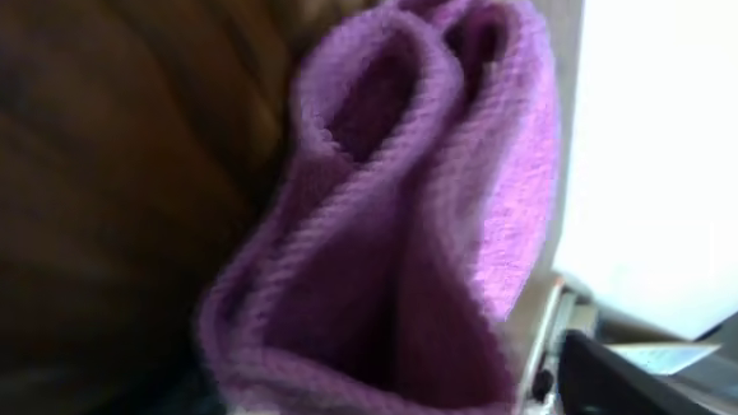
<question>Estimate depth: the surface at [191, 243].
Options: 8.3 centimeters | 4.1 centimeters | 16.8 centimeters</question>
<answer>8.3 centimeters</answer>
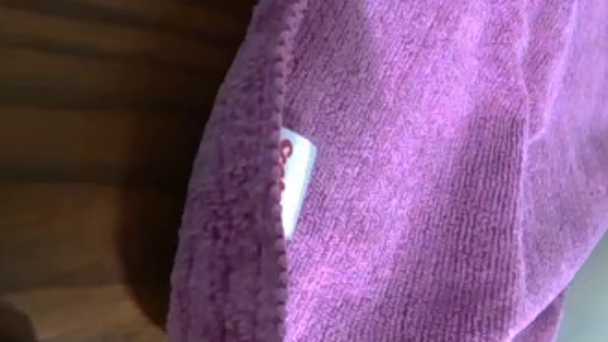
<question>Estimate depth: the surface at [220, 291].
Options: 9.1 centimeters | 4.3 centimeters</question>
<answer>9.1 centimeters</answer>
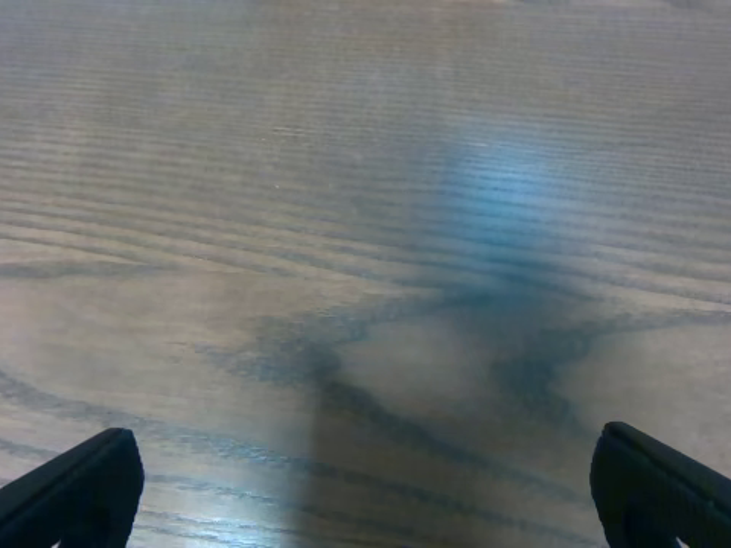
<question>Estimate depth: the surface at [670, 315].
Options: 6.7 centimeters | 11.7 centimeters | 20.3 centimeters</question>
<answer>20.3 centimeters</answer>
